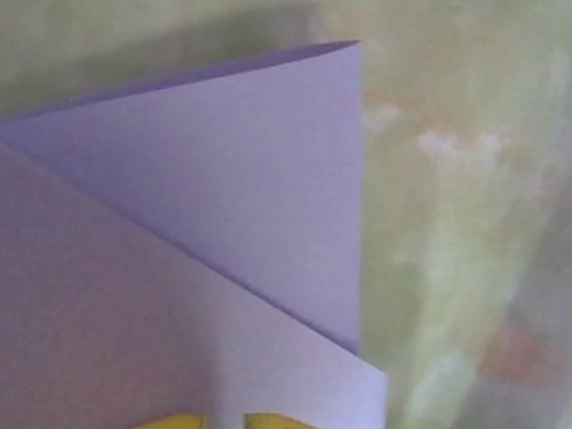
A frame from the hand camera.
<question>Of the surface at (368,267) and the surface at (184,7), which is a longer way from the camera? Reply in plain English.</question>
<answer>In this photo, of the surface at (368,267) and the surface at (184,7), the more distant one is the surface at (368,267).</answer>
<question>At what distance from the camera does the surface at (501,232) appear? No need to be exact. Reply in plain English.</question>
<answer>The surface at (501,232) sits 171 mm from the camera.</answer>
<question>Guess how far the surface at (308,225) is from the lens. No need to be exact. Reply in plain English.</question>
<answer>The distance between the lens and the surface at (308,225) is 96 mm.</answer>
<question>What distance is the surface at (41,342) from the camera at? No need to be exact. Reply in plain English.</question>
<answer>From the lens, the surface at (41,342) is about 69 mm away.</answer>
